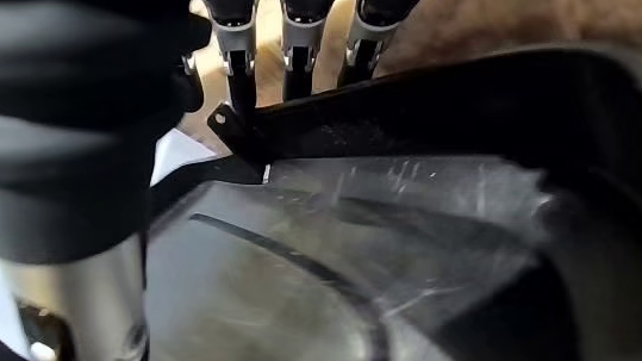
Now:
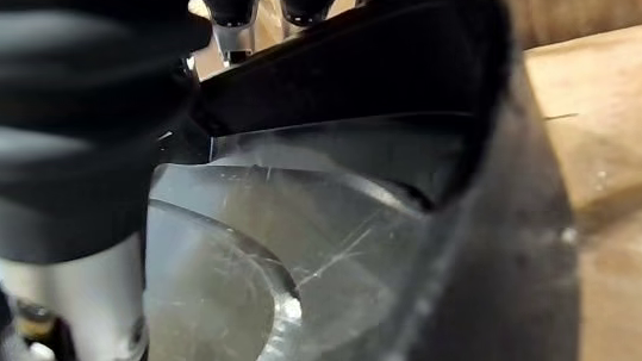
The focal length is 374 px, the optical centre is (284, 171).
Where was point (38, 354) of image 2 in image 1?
on the gripper
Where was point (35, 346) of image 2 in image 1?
on the gripper
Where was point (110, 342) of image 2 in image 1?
on the gripper
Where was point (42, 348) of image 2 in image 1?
on the gripper
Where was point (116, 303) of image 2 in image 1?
on the gripper
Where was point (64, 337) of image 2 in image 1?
on the gripper
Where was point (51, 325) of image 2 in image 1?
on the gripper
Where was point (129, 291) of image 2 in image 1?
on the gripper
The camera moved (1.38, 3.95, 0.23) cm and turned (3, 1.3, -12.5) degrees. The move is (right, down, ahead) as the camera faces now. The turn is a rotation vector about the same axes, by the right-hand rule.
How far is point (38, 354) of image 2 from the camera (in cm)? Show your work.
Same point in image 1: it moves with the camera, so can't triangulate
Depth by eye ≈ 7.3 cm
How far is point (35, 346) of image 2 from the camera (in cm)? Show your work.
Same point in image 1: it moves with the camera, so can't triangulate
Depth by eye ≈ 7.2 cm
